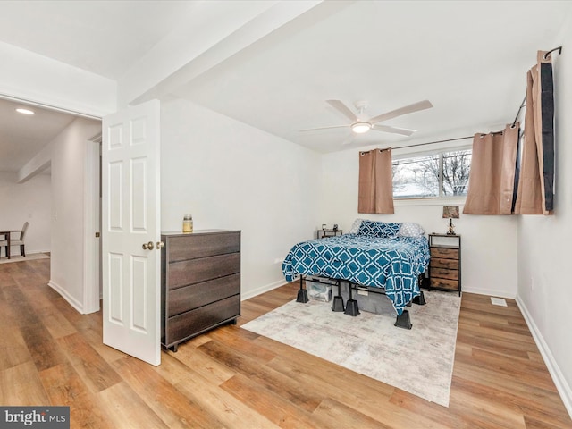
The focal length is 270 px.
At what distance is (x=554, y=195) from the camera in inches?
76.9

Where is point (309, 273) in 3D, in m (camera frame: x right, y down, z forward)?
(0.30, 0.74, 3.38)

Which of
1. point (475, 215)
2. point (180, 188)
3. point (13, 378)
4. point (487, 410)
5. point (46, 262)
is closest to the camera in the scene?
point (487, 410)

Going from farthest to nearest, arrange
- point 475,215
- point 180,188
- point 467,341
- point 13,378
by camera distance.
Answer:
point 475,215
point 180,188
point 467,341
point 13,378

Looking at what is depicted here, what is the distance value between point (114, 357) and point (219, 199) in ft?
6.43

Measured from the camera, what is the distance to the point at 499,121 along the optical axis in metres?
3.82

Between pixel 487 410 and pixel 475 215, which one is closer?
pixel 487 410

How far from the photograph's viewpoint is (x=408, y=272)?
277 centimetres

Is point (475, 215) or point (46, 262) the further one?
point (46, 262)

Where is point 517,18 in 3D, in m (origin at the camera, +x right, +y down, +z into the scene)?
(1.55, -1.32, 1.82)

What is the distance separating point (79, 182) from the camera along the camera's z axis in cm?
352

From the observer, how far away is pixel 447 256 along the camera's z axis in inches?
159

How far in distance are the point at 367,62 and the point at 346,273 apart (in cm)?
212

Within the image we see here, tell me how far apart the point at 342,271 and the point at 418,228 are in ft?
6.27

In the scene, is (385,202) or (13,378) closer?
(13,378)

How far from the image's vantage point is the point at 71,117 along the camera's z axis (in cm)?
358

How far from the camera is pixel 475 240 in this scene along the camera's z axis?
416 cm

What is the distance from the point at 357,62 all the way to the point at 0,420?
348cm

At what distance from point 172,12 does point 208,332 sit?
2.70 meters

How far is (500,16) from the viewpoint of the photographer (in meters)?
1.80

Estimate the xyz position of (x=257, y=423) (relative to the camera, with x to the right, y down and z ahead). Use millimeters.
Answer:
(-162, 1201, 1558)

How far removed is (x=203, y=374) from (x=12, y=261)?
7.66 m

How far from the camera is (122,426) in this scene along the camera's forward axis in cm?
152
